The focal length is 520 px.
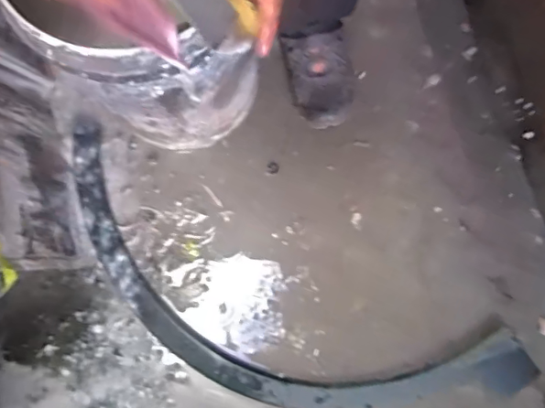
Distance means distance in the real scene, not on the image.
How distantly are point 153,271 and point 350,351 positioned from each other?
34.6 cm

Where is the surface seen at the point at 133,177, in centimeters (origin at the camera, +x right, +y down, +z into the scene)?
(-24.0, -4.7, 90.8)

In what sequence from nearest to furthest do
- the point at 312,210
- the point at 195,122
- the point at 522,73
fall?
1. the point at 195,122
2. the point at 312,210
3. the point at 522,73

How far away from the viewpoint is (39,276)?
85.9cm

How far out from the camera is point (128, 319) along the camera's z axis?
0.850 m

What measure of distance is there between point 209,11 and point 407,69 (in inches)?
24.26

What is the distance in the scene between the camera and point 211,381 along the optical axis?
2.699ft

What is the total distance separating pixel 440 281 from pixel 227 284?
35.3cm

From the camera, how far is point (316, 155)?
907mm

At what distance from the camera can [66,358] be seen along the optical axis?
2.762 ft

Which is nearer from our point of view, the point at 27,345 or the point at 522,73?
the point at 27,345

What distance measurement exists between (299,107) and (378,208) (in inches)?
8.74

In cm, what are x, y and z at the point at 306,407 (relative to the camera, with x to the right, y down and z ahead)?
(5.3, 31.9, 81.3)

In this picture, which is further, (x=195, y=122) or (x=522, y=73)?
(x=522, y=73)

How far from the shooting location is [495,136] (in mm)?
1234

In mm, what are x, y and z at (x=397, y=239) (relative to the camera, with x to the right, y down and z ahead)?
(212, 60, 874)

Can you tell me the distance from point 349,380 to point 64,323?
1.521ft

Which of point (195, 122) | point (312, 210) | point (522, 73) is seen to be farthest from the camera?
point (522, 73)

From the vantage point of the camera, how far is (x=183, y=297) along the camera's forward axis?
84.7cm

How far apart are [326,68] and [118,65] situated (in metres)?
0.411

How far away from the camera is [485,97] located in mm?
1290

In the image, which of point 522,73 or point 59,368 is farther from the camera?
point 522,73

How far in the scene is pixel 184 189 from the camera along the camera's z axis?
905 mm
